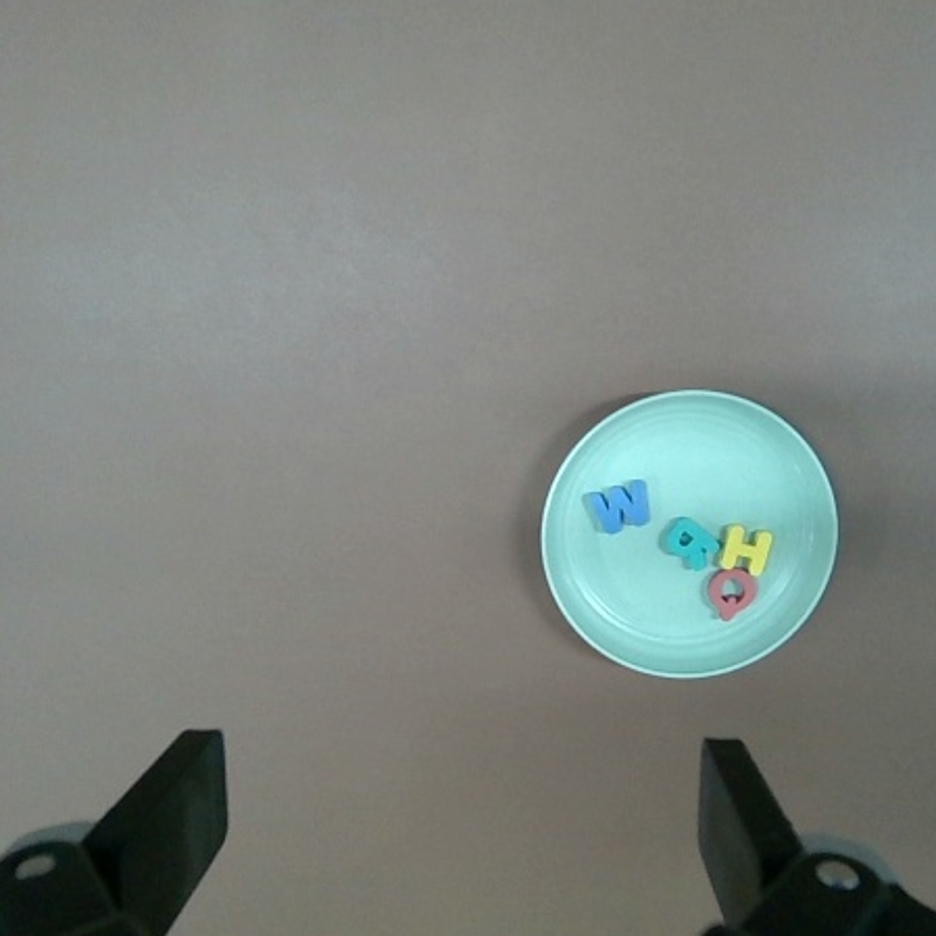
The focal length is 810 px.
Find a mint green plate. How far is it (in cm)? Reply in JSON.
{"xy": [720, 463], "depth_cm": 55.8}
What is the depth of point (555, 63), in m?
0.521
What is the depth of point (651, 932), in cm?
62.5
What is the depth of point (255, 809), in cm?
61.1
